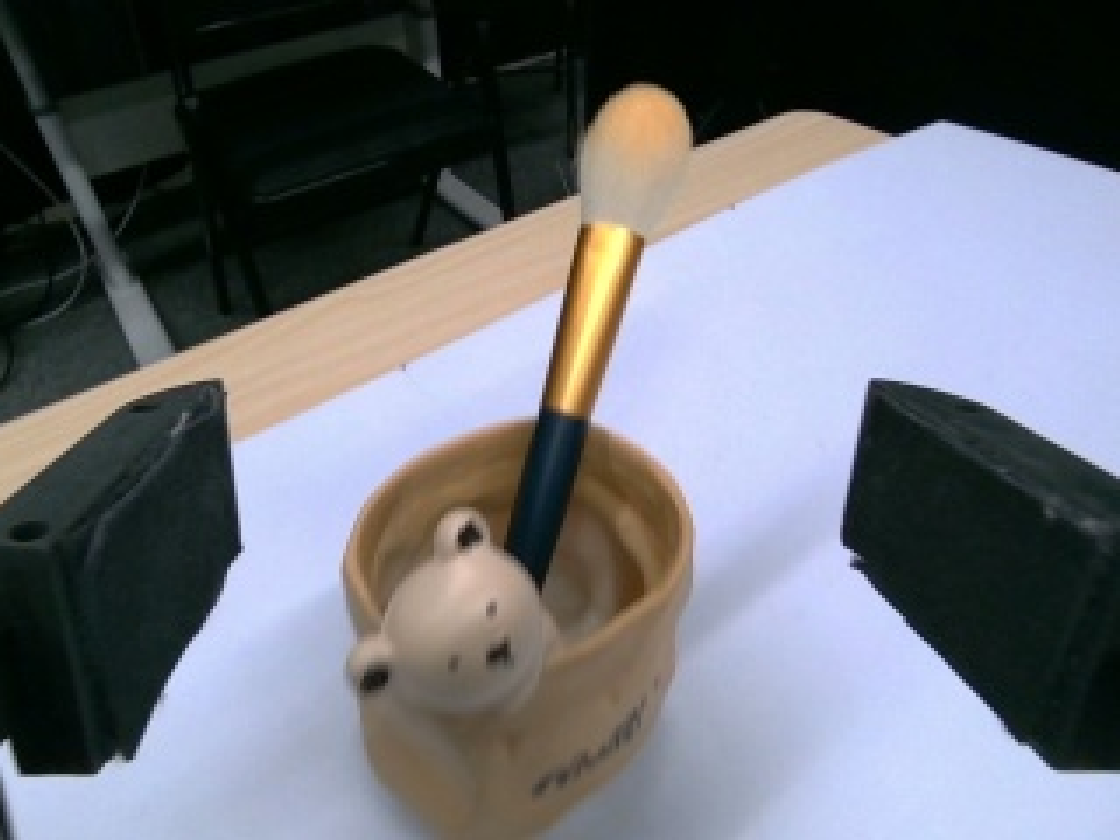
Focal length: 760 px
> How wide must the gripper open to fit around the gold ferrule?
The gold ferrule: about 1.3 centimeters.
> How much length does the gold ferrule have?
Probably 4.5 centimeters.
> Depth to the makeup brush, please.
Maybe 17.6 centimeters.
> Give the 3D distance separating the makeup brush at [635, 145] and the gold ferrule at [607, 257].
About 2.7 centimeters, straight-line.
